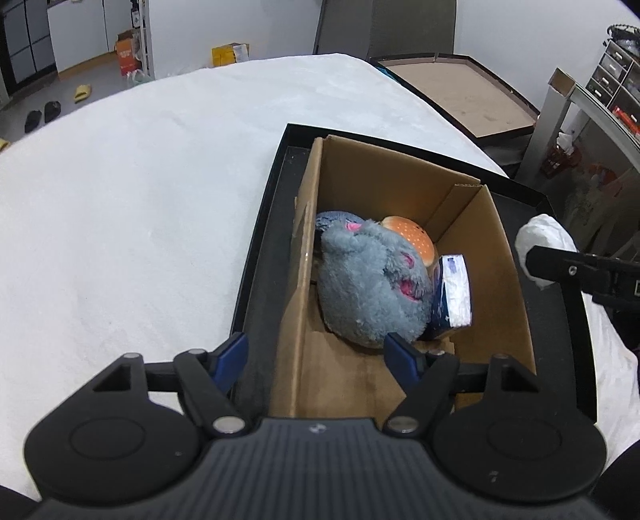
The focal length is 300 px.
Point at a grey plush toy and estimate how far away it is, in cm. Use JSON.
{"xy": [374, 284], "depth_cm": 18.0}
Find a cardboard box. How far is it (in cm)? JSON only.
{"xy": [323, 378], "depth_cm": 19.7}
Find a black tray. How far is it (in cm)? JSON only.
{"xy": [563, 353], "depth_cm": 25.3}
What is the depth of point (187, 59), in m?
1.045
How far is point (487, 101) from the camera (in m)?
0.576
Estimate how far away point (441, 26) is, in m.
0.639
